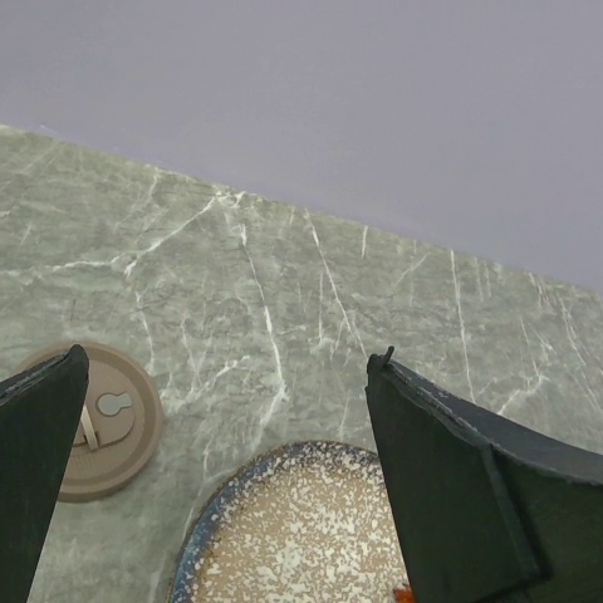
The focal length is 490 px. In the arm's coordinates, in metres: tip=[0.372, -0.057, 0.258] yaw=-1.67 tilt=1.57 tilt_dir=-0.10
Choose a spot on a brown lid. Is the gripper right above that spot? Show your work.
Brown lid: at (118, 432)
Where the gripper would land: (90, 546)
Offset right in the picture ~ 0.002 m
Offset up in the picture ~ 0.073 m
Picture right, in the arm's axes = (cos(yaw), sin(yaw)) = (cos(-1.67), sin(-1.67)) = (-0.099, -0.995)
Picture up, in the arm's axes = (-sin(yaw), cos(yaw)) = (0.995, -0.099)
Move = offset right * picture right + offset up * picture up = 0.002 * (-0.099, -0.995) + 0.073 * (0.995, -0.099) = (0.072, -0.009) m
Target = tip + move = (0.372, -0.057) + (0.072, -0.009) = (0.444, -0.066) m
Length of the move = sqrt(0.072**2 + (-0.009)**2) = 0.073 m
Lined up (within 0.02 m)? 0.073 >= 0.02, so no
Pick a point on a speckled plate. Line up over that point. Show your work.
Speckled plate: at (298, 528)
Where the gripper would land: (90, 546)
Offset right in the picture ~ 0.150 m
Offset up in the picture ~ 0.028 m
Picture right, in the arm's axes = (cos(yaw), sin(yaw)) = (cos(-1.67), sin(-1.67)) = (-0.099, -0.995)
Picture up, in the arm's axes = (-sin(yaw), cos(yaw)) = (0.995, -0.099)
Move = offset right * picture right + offset up * picture up = 0.150 * (-0.099, -0.995) + 0.028 * (0.995, -0.099) = (0.013, -0.152) m
Target = tip + move = (0.372, -0.057) + (0.013, -0.152) = (0.385, -0.209) m
Length of the move = sqrt(0.013**2 + (-0.152)**2) = 0.153 m
Lined up already (within 0.02 m)? 0.153 >= 0.02, so no
